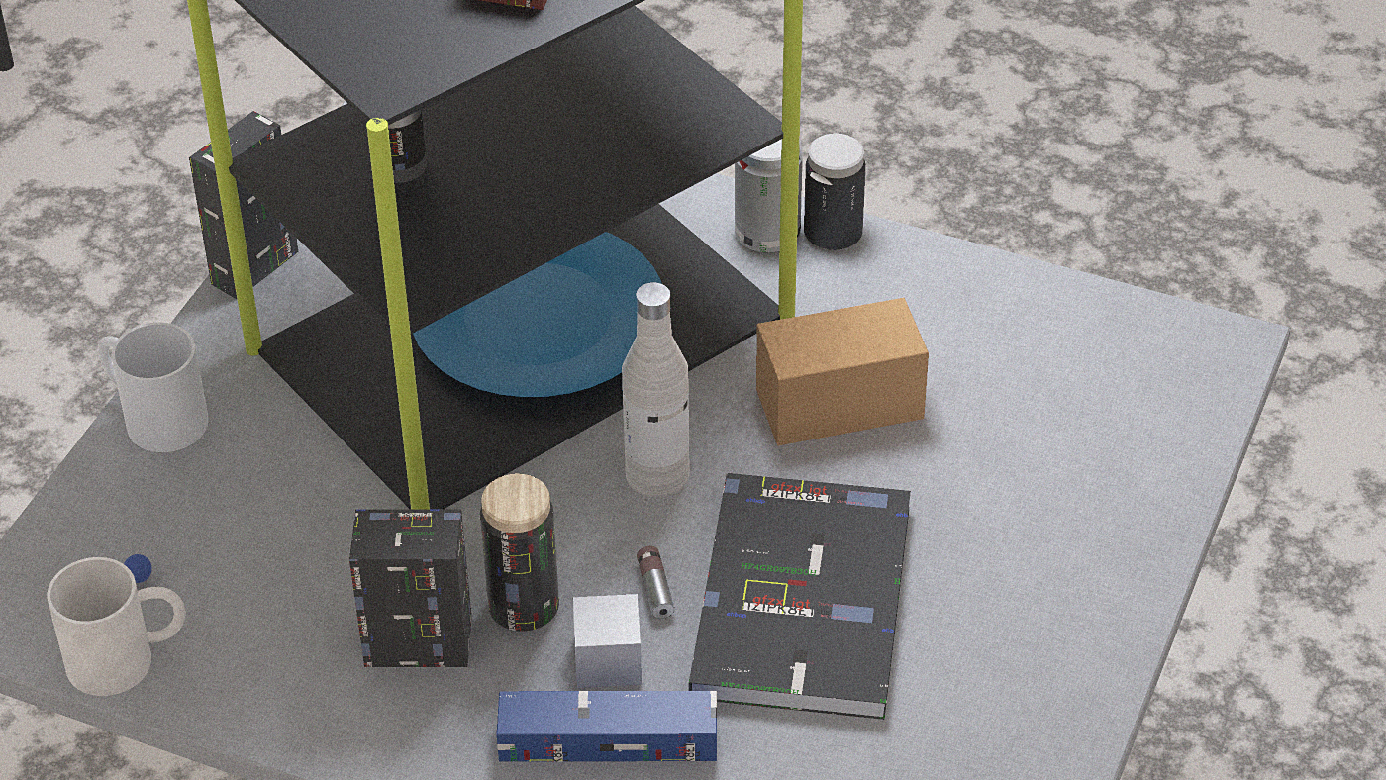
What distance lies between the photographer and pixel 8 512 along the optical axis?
11.858 feet

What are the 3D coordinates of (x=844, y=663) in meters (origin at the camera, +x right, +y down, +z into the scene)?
(0.132, 0.238, 2.474)

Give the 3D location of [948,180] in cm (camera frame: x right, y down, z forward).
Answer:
(36.4, -29.8, 404.9)

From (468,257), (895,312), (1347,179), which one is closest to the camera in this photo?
(468,257)

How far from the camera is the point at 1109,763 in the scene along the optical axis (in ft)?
7.952

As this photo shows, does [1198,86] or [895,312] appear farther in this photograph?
[1198,86]

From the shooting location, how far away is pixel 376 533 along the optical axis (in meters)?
2.423

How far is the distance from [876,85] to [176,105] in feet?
3.379

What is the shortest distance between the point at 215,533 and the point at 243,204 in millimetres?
349

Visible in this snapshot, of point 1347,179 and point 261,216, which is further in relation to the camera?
point 1347,179

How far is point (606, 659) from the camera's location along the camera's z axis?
8.072 ft

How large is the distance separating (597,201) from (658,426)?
0.211m

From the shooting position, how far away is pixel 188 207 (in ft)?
13.193

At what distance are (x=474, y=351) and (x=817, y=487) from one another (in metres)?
0.378

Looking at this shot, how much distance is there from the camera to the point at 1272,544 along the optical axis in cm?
355.9

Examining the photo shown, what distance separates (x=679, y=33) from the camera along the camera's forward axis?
429.1cm

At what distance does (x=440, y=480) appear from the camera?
2652mm
